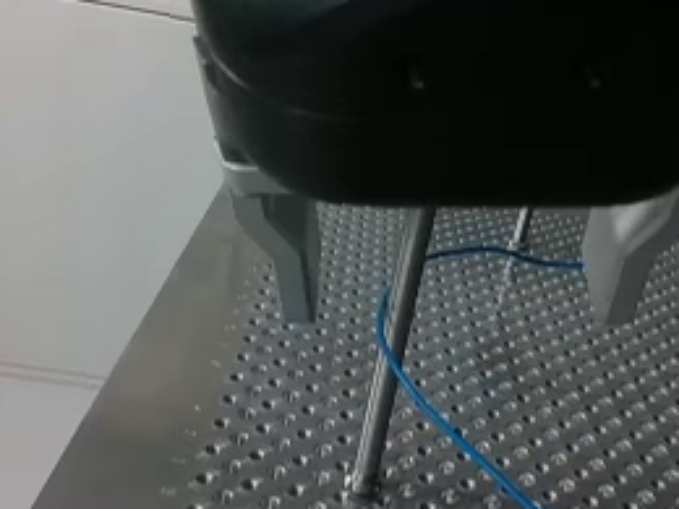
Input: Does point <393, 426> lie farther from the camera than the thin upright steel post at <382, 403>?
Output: Yes
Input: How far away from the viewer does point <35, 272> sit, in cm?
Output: 139.6
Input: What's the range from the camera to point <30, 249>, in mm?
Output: 1376
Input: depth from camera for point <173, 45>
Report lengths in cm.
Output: 120.8
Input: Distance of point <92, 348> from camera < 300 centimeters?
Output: Yes
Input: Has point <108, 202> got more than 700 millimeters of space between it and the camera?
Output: Yes
